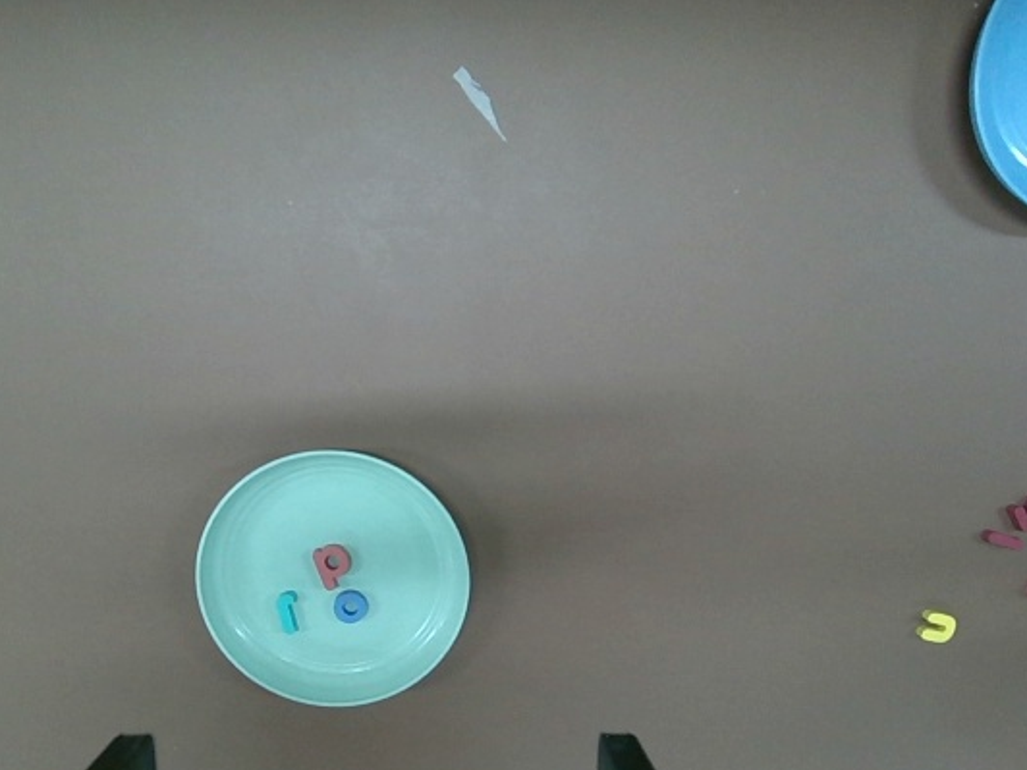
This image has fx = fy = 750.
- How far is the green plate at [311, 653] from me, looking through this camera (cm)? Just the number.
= 57.1
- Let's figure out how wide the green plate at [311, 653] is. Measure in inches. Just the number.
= 7.8
